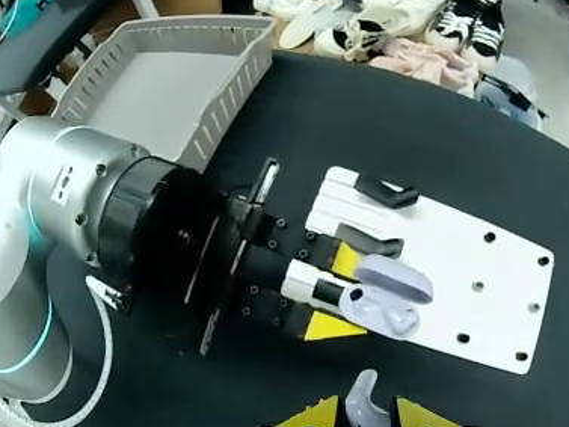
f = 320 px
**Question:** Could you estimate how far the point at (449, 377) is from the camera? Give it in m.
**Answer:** Looks like 0.272 metres.

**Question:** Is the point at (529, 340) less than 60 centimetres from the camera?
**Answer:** yes

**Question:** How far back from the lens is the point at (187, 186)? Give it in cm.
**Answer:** That's 15.8 centimetres.

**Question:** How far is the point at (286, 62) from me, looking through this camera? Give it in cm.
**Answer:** About 45.3 centimetres from the camera.

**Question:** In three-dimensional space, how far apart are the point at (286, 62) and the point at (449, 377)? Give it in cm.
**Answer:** Around 48.0 centimetres.

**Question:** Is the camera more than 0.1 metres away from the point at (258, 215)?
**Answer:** yes

